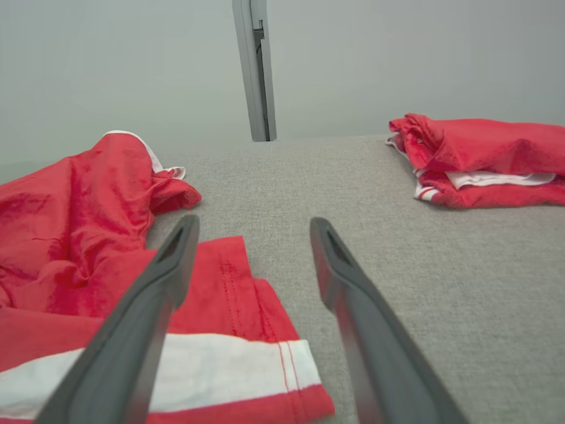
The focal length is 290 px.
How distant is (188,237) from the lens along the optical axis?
0.298 ft

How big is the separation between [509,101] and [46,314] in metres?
0.84

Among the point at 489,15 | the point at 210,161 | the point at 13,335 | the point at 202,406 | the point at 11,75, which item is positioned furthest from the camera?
the point at 11,75

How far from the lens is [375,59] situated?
60.7 cm

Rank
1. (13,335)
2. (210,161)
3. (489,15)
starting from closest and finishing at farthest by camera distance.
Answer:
(13,335)
(210,161)
(489,15)

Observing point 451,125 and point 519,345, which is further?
point 451,125

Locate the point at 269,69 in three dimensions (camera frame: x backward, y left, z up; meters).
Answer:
(-0.631, 0.030, 0.316)

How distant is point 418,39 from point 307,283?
603 millimetres

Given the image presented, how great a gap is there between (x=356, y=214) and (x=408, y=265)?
63 mm

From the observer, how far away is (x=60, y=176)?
0.26 metres

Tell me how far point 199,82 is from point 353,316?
700 millimetres

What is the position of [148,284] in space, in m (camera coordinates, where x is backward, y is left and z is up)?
(-0.073, 0.035, -0.019)

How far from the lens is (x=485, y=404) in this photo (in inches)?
5.35

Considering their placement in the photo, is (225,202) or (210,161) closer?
(225,202)

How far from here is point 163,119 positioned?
2.333 ft

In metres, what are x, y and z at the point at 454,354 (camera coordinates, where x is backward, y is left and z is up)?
(-0.155, -0.089, -0.074)

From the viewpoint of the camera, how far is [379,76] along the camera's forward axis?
62.6 cm

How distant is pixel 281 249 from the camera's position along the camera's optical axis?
22.1 centimetres

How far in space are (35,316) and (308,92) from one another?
2.078 feet

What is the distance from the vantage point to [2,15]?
0.58 metres

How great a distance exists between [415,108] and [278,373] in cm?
67.3

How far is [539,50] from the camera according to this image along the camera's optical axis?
0.57 metres

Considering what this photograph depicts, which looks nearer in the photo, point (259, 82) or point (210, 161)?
point (210, 161)
